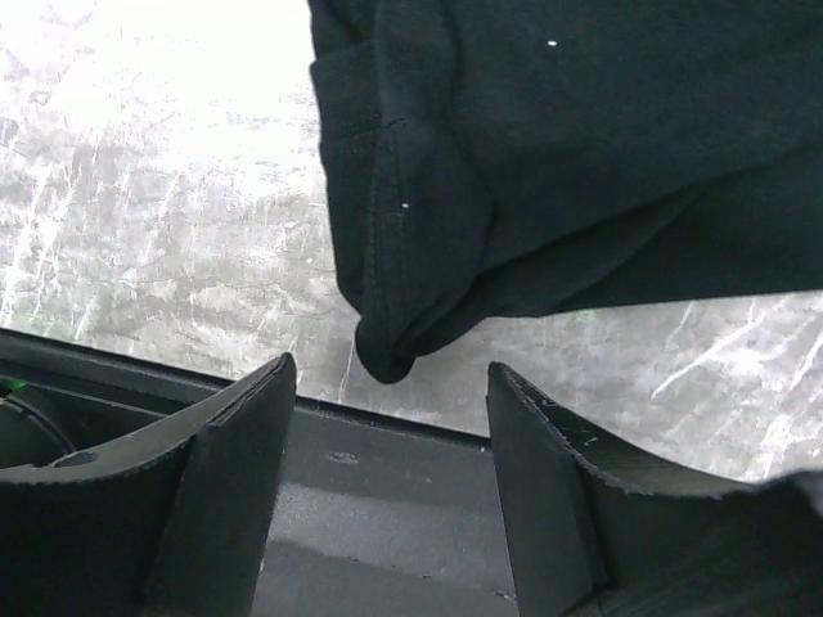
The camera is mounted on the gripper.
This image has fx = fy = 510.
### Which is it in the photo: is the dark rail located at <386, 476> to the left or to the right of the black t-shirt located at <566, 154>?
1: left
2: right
1

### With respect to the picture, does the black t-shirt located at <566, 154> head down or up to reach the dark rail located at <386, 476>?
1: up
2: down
2

